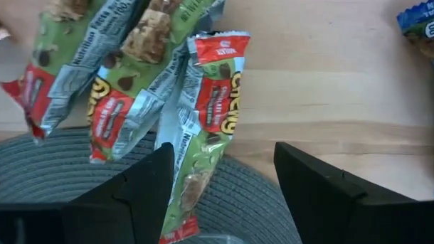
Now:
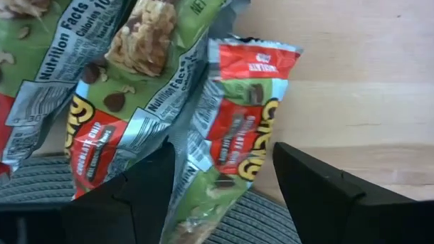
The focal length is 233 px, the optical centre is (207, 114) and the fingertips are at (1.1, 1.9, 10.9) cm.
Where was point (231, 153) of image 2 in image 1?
[214, 116]
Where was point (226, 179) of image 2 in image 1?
[214, 136]
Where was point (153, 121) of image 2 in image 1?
[153, 99]
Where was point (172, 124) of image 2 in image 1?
[166, 103]
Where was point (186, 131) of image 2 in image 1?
[175, 110]
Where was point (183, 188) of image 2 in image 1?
[183, 151]
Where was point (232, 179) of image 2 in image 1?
[218, 135]
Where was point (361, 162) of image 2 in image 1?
[313, 135]
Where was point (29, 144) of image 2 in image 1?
[60, 114]
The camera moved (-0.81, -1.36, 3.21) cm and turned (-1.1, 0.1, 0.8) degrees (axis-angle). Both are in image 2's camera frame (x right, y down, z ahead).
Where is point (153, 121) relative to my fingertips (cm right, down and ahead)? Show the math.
Match in image 1: (153, 99)
Lens distortion: small
Without the rotation = (153, 99) rotated by (1.1, -0.1, -0.8) degrees = (152, 95)
Shift in y = 95 - 121 = -26 px
Pixels from centre = 95 - 114 = -19 px
Depth = (focal length * move down - pixels from centre * move ahead) / shift = (233 * (-1.36) - (-19) * 3.21) / (-26) = (-316.88 - (-60.99)) / (-26) = -255.89 / (-26) = 9.8 cm
Right of the camera = (x - centre x) * depth / focal length = (153 - 207) * 9.8 / 233 = -2.3 cm
Down from the camera = (y - centre y) * depth / focal length = (121 - 114) * 9.8 / 233 = 0.3 cm
Offset = (right, down, depth) - fingertips = (-2.3, 0.3, 9.8) - (1.1, 1.9, 10.9) = (-3.4, -1.6, -1.1) cm
If I closed now, would that point be between the fingertips? no
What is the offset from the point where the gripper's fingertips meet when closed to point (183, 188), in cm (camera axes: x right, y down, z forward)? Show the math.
Match in image 1: (183, 151)
Lens distortion: small
Without the rotation = (183, 151) rotated by (1.1, -0.1, -0.8) degrees = (183, 147)
Shift in y = 147 - 188 = -41 px
Pixels from centre = 147 - 114 = 33 px
Depth = (focal length * move down - pixels from centre * move ahead) / shift = (233 * (-1.36) - 33 * 3.21) / (-41) = (-316.88 - 105.93) / (-41) = -422.81 / (-41) = 10.3 cm
Right of the camera = (x - centre x) * depth / focal length = (183 - 207) * 10.3 / 233 = -1.1 cm
Down from the camera = (y - centre y) * depth / focal length = (188 - 114) * 10.3 / 233 = 3.3 cm
Offset = (right, down, depth) - fingertips = (-1.1, 3.3, 10.3) - (1.1, 1.9, 10.9) = (-2.2, 1.4, -0.6) cm
If I closed now, would that point be between the fingertips? maybe
